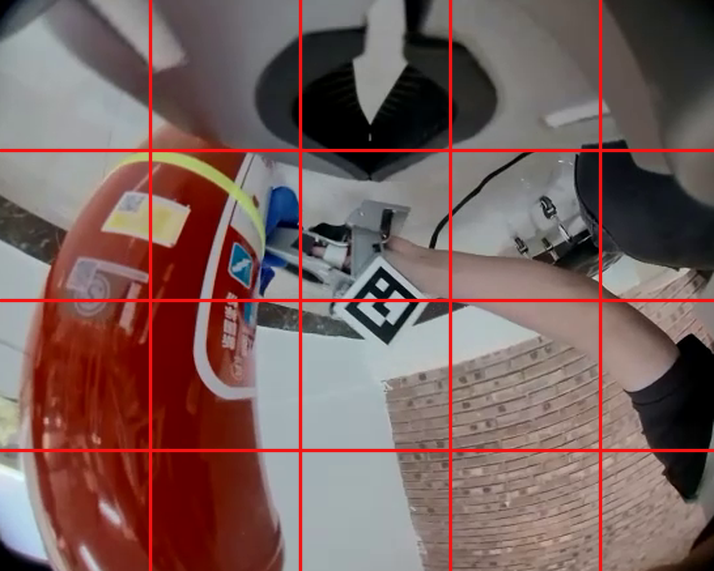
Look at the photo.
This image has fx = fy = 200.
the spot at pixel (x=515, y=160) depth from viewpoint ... 295 millimetres
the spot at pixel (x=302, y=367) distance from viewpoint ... 704 millimetres
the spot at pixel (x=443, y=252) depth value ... 220 millimetres
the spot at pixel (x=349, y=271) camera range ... 184 millimetres
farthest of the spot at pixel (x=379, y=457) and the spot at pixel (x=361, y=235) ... the spot at pixel (x=379, y=457)
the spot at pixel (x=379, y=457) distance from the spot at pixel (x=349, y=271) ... 1085 millimetres
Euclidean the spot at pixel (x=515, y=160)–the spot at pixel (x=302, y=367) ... 880 millimetres
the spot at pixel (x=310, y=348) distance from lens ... 770 millimetres
